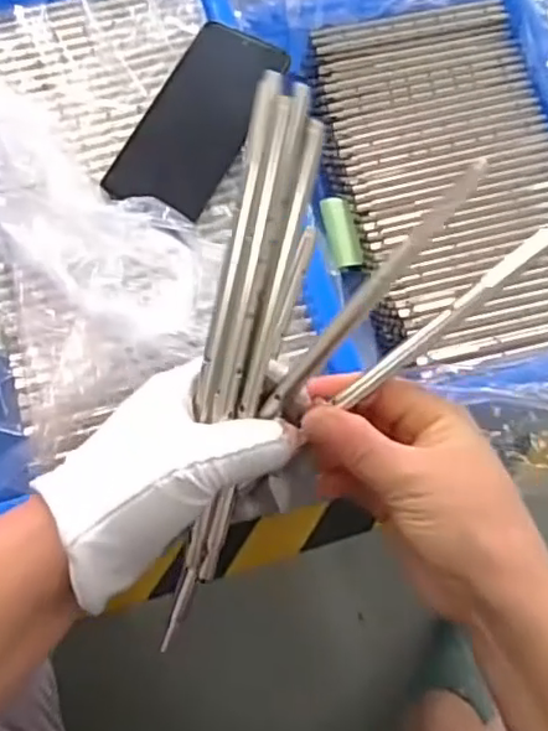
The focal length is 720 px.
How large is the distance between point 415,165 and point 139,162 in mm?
304

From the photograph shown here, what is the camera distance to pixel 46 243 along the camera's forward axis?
45.2 centimetres

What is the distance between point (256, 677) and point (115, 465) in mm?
663

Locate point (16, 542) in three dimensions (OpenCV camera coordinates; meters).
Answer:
(-0.097, 0.064, 0.279)

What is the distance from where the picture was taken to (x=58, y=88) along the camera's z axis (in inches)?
20.33

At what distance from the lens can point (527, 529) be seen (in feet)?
1.026

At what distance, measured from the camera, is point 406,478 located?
31.2cm

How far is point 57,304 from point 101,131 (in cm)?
14.5

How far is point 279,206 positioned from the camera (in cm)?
31.1

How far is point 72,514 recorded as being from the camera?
0.283 metres

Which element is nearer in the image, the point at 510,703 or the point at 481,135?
the point at 510,703

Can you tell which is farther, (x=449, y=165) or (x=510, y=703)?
(x=449, y=165)

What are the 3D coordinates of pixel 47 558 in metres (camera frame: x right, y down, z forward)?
(-0.085, 0.070, 0.280)

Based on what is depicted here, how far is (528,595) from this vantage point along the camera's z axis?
30.3cm

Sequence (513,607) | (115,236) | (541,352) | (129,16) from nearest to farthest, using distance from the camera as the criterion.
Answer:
1. (513,607)
2. (115,236)
3. (129,16)
4. (541,352)

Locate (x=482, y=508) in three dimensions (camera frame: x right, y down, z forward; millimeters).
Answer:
(83, 54, 309)

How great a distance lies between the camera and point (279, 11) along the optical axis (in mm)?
653

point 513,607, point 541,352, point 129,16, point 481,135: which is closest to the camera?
point 513,607

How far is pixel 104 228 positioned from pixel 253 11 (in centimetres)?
30.4

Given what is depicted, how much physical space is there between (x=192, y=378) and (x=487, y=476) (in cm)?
13.0

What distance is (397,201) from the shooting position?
673mm

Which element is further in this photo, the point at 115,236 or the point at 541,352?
the point at 541,352

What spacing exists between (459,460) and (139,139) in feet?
1.072
